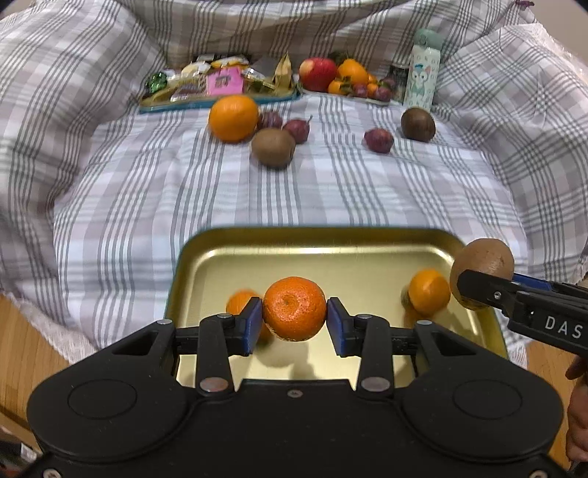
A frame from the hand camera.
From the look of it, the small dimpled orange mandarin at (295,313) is 14.0 cm from the camera.
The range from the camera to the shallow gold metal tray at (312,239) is 28.9 cm.
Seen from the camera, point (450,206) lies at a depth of 33.1 cm.
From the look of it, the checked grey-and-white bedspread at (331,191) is 32.8 cm from the camera.
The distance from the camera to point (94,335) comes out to 21.8 cm.
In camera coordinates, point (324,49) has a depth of 51.1 cm.
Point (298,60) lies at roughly 53.2 cm from the camera.
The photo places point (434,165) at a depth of 38.5 cm.
